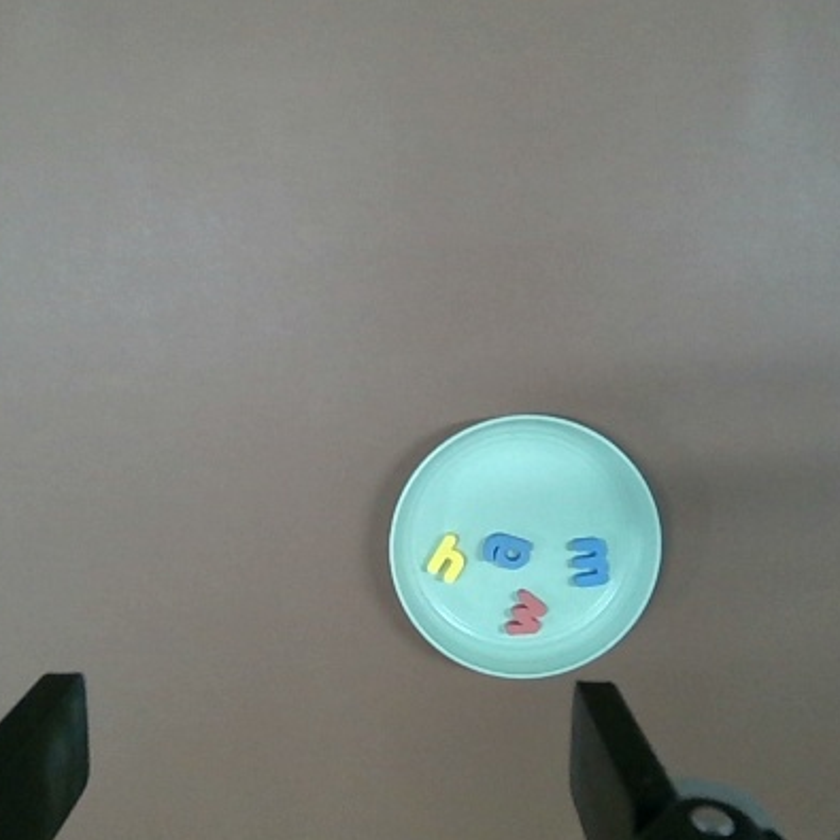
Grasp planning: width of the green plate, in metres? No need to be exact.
0.20 m

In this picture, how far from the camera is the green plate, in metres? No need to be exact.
0.62 m

